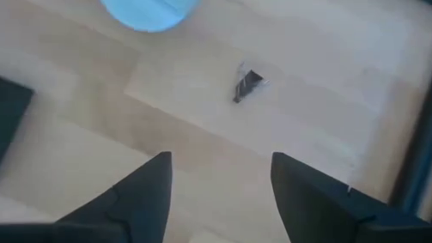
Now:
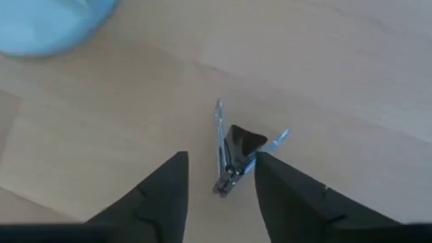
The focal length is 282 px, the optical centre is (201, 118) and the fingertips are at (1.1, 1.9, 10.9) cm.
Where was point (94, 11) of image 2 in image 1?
[181, 13]
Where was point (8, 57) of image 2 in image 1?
[136, 32]
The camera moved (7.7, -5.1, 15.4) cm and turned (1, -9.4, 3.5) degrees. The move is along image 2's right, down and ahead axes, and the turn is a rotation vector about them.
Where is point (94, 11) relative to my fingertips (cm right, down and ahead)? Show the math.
Match in image 1: (181, 13)
Lens distortion: small
With the camera's turn undone = (181, 13) rotated by (-1, 9.4, -3.5) degrees = (221, 19)
Parallax in x = 221 - 94 = 127 px
Pixels from centre = 221 - 201 = 20 px
Depth = (focal length × move right - pixels from centre × move ahead) / parallax = (282 × 7.7 - 20 × 15.4) / 127 = (2171.4 - 308) / 127 = 1863.4 / 127 = 14.7 cm
Right of the camera = (x - centre x) × depth / focal length = (94 - 201) × 14.7 / 282 = -5.6 cm
Down from the camera = (y - centre y) × depth / focal length = (11 - 118) × 14.7 / 282 = -5.6 cm
From the fingertips = (right, down, depth) - fingertips = (-5.6, -5.6, 14.7) - (1.1, 1.9, 10.9) = (-6.7, -7.5, 3.8) cm
Between the fingers? no
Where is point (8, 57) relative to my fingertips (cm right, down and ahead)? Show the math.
Match in image 1: (136, 32)
Lens distortion: small
With the camera's turn undone = (136, 32) rotated by (-1, 9.4, -3.5) degrees = (179, 42)
Parallax in x = 179 - 8 = 171 px
Pixels from centre = 179 - 201 = -22 px
Depth = (focal length × move right - pixels from centre × move ahead) / parallax = (282 × 7.7 - (-22) × 15.4) / 171 = (2171.4 - (-338.8)) / 171 = 2510.2 / 171 = 14.7 cm
Right of the camera ≈ -10.3 cm
Down from the camera ≈ -3.2 cm
From the fingertips = (right, down, depth) - fingertips = (-10.3, -3.2, 14.7) - (1.1, 1.9, 10.9) = (-11.4, -5.1, 3.8) cm
Between the fingers? no
